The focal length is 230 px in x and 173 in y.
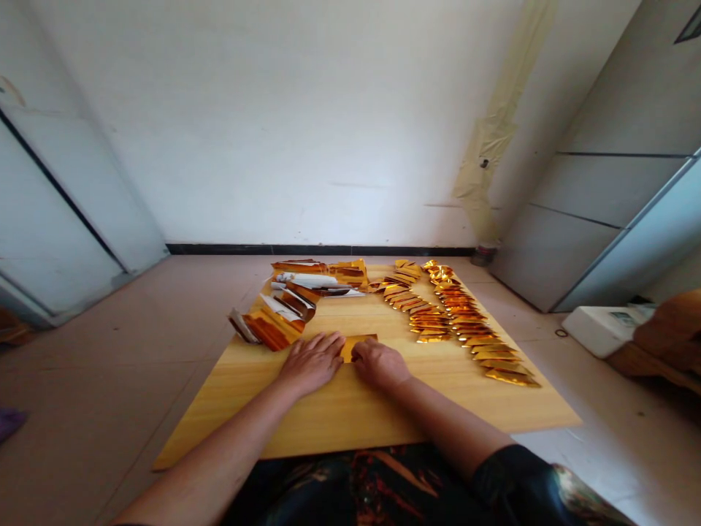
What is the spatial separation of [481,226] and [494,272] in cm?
49.3

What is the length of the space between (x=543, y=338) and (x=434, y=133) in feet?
5.538

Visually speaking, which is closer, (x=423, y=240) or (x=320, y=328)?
(x=320, y=328)

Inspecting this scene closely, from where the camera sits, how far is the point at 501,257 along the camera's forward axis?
5.219 feet

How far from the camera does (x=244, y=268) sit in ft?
5.896

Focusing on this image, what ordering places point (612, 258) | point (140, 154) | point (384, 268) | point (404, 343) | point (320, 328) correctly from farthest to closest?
point (140, 154) → point (612, 258) → point (384, 268) → point (320, 328) → point (404, 343)

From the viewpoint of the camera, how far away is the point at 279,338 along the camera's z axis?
458 mm

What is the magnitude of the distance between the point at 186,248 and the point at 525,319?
2377 millimetres

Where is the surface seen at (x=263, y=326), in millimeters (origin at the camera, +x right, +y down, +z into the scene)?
(-175, 172, 505)

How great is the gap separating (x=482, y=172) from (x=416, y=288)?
1387 millimetres

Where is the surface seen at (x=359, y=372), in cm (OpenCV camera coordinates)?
(1.7, 24.6, 39.6)

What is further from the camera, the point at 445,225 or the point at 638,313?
the point at 445,225

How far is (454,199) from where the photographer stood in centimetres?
159.6

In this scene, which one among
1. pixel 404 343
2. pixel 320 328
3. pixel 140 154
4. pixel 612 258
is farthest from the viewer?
pixel 140 154

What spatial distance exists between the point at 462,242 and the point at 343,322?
5.516ft

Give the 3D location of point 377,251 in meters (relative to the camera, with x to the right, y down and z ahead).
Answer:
(0.236, -0.131, 1.937)

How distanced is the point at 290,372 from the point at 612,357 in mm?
1458

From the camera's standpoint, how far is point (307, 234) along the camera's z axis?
1790 mm

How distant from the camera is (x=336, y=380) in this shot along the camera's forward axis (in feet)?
1.351

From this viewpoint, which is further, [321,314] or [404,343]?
[321,314]

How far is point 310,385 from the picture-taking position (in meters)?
0.366

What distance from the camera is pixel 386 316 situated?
0.559 metres

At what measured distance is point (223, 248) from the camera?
1.862 meters
